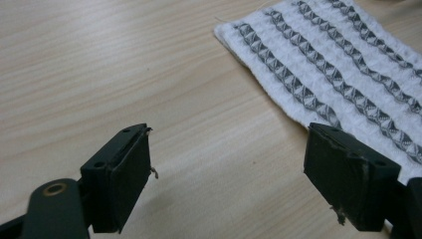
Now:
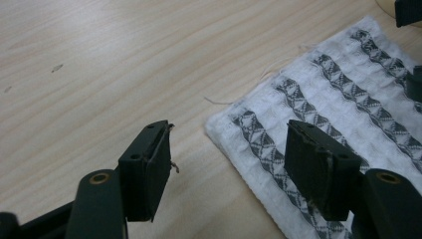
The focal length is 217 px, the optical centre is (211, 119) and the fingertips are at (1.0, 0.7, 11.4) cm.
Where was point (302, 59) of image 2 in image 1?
[285, 2]
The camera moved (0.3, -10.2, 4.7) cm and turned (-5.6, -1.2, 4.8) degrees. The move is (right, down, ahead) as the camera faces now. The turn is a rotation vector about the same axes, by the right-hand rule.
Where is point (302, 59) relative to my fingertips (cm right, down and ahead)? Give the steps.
Match in image 1: (285, 2)
Lens distortion: small
Corrected for the turn = (285, 2) rotated by (5.6, 1.2, -4.8) degrees = (283, -35)
Shift in y = -35 - 59 = -94 px
Pixels from centre = -35 - 119 = -154 px
Depth = (focal length * move down - pixels from centre * move ahead) / shift = (217 * (-10.2) - (-154) * 4.7) / (-94) = (-2213.4 - (-723.8)) / (-94) = -1489.6 / (-94) = 15.8 cm
Right of the camera = (x - centre x) * depth / focal length = (302 - 211) * 15.8 / 217 = 6.6 cm
Down from the camera = (y - centre y) * depth / focal length = (59 - 119) * 15.8 / 217 = -4.4 cm
Offset = (right, down, depth) - fingertips = (6.6, -4.4, 15.8) - (1.0, 0.7, 11.4) = (5.6, -5.1, 4.4) cm
Between the fingers? no
